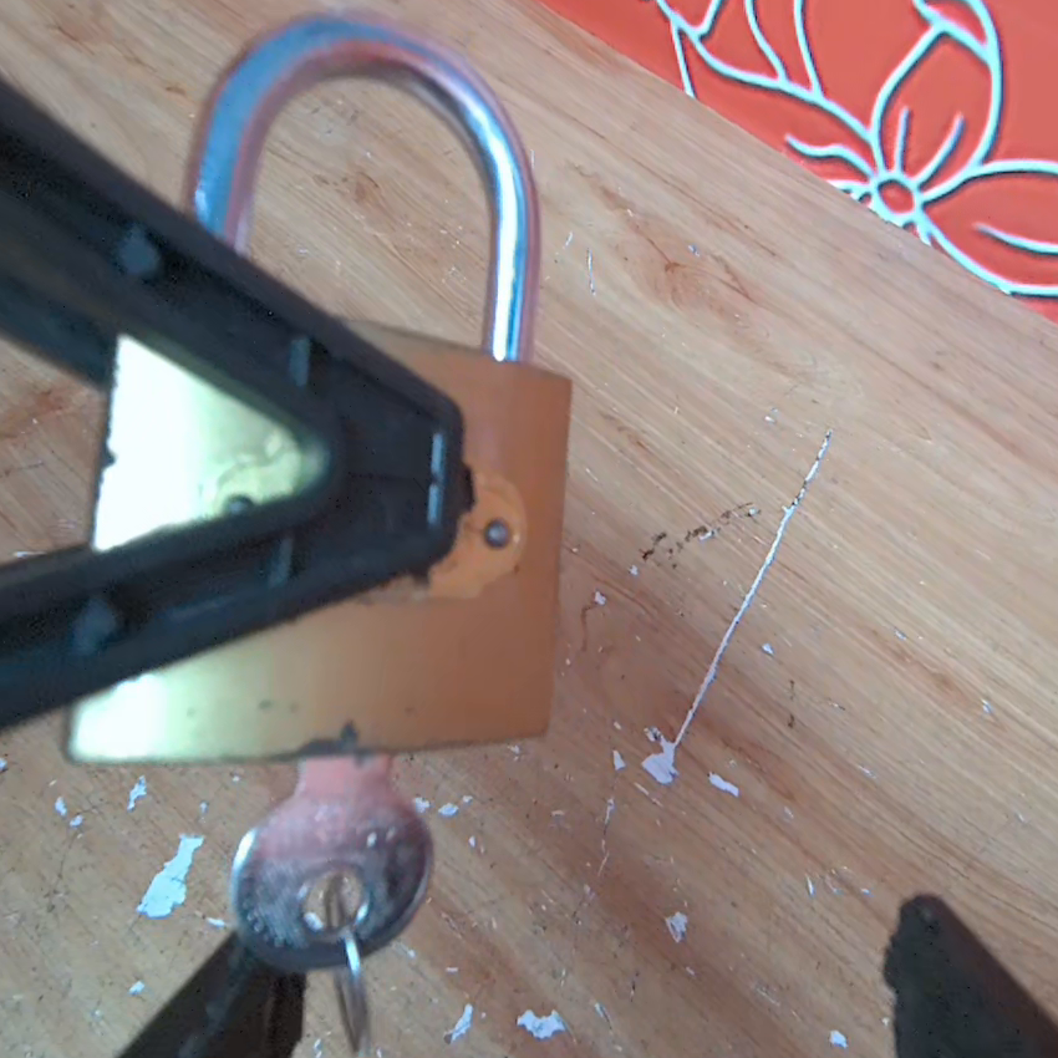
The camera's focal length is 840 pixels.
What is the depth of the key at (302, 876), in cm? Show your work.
Actual size: about 1.9 cm
Edges: (238, 851), (410, 919)
Size in the image = sqrt((410 - 238)^2 + (919 - 851)^2) = 185 px
Depth = focal length * actual size / size in the image = 840 * 1.9 / 185 = 8.6 cm
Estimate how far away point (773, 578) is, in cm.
32.2
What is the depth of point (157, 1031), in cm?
7.4
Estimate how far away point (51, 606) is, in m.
0.060
